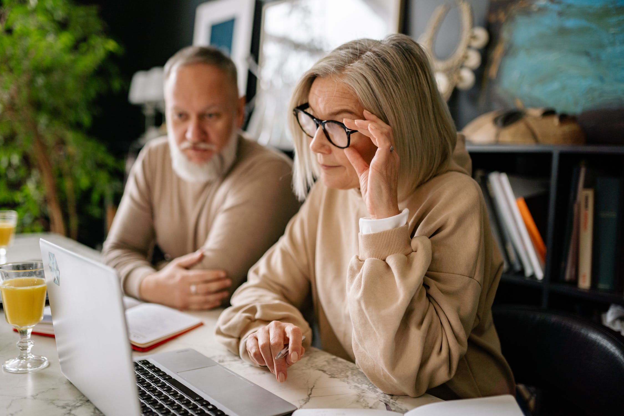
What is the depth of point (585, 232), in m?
1.548
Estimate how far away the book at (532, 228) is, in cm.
165.9
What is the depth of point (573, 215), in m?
1.586
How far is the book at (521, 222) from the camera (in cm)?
166.9
